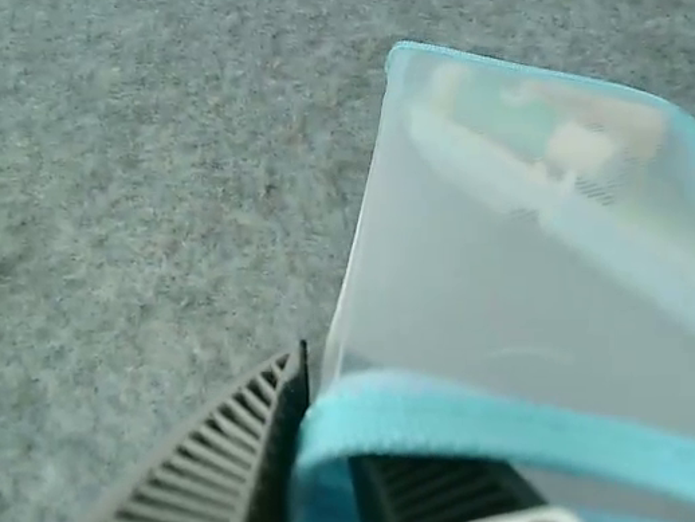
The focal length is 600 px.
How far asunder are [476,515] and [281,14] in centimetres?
24.1

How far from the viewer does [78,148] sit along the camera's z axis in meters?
0.246

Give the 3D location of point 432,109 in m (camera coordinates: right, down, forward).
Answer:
(0.031, -0.055, 0.221)

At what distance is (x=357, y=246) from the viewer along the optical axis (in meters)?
0.209

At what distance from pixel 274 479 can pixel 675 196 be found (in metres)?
0.179

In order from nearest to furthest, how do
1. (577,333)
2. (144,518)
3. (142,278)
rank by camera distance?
(144,518) → (577,333) → (142,278)

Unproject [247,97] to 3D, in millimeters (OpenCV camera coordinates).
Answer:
(-41, -67, 250)

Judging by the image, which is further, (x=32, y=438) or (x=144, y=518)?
(x=32, y=438)

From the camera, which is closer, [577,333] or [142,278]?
[577,333]

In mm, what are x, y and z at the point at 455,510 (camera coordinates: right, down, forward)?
(15, 34, 82)

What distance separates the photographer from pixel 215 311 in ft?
0.699

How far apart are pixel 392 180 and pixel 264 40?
0.315 ft

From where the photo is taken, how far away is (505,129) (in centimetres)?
21.7

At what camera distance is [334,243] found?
8.64 inches

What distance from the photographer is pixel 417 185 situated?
0.697 feet

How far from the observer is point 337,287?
0.212 metres

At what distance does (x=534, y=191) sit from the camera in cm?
21.2

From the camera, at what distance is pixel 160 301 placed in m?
0.216

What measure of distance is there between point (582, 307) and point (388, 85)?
116 mm

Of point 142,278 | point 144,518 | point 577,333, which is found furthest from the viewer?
point 142,278

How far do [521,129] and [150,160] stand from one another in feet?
0.465

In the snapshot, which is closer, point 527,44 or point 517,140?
point 517,140

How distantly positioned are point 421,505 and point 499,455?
1.6 cm
